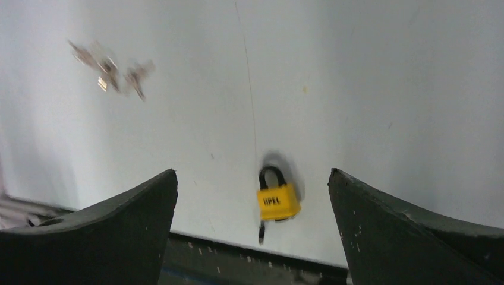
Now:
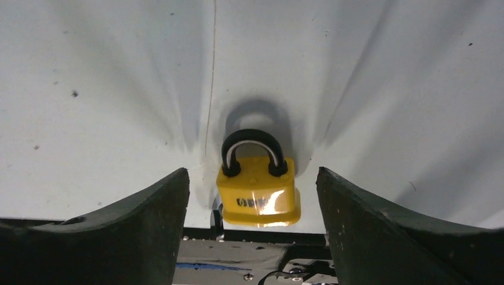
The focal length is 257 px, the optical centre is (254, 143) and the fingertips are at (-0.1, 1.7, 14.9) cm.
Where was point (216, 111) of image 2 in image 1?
[258, 160]
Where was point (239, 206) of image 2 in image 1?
[265, 205]
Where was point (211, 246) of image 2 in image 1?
[264, 271]
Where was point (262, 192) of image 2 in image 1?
[274, 194]
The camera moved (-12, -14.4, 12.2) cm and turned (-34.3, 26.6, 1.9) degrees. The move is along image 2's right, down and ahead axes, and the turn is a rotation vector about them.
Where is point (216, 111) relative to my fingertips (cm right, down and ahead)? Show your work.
In image 1: (258, 160)
Lens distortion: small
Corrected for the turn = (258, 160) rotated by (34.3, -26.6, -1.9) degrees = (113, -18)
Parallax in y = -18 - 111 = -129 px
Pixels from centre = -18 - 143 = -161 px
Depth = (focal length * move down - pixels from centre * move ahead) / parallax = (257 * (-14.4) - (-161) * 12.2) / (-129) = (-3700.8 - (-1964.2)) / (-129) = -1736.6 / (-129) = 13.5 cm
Right of the camera = (x - centre x) * depth / focal length = (216 - 254) * 13.5 / 257 = -2.0 cm
Down from the camera = (y - centre y) * depth / focal length = (111 - 143) * 13.5 / 257 = -1.7 cm
Offset = (right, down, depth) - fingertips = (-2.0, -1.7, 13.5) - (-0.1, 1.7, 14.9) = (-1.9, -3.4, -1.4) cm
Would the fingertips close on that exact spot? no
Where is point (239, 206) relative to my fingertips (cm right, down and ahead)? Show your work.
In image 1: (265, 205)
Lens distortion: small
Corrected for the turn = (265, 205) rotated by (34.3, -26.6, -1.9) degrees = (132, 43)
Parallax in y = 43 - 206 = -163 px
Pixels from centre = 43 - 143 = -100 px
Depth = (focal length * move down - pixels from centre * move ahead) / parallax = (257 * (-14.4) - (-100) * 12.2) / (-163) = (-3700.8 - (-1220)) / (-163) = -2480.8 / (-163) = 15.2 cm
Right of the camera = (x - centre x) * depth / focal length = (239 - 254) * 15.2 / 257 = -0.9 cm
Down from the camera = (y - centre y) * depth / focal length = (206 - 143) * 15.2 / 257 = 3.7 cm
Offset = (right, down, depth) - fingertips = (-0.9, 3.7, 15.2) - (-0.1, 1.7, 14.9) = (-0.8, 2.0, 0.3) cm
Would the fingertips close on that exact spot? maybe
